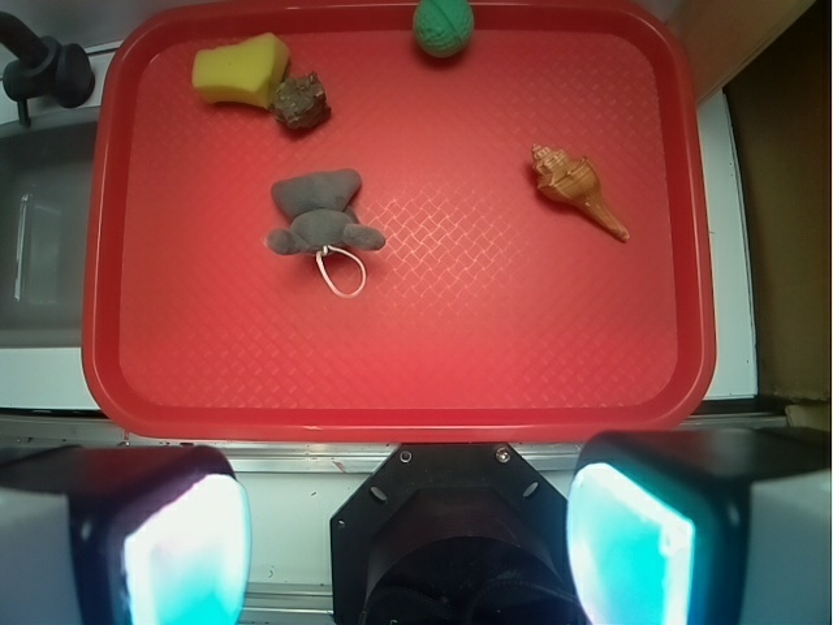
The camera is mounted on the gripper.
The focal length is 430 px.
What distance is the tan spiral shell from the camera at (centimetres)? 28.5 centimetres
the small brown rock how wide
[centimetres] 4.1 centimetres
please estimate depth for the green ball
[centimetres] 28.5 centimetres
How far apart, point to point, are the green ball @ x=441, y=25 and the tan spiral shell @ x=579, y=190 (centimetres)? 14.8 centimetres
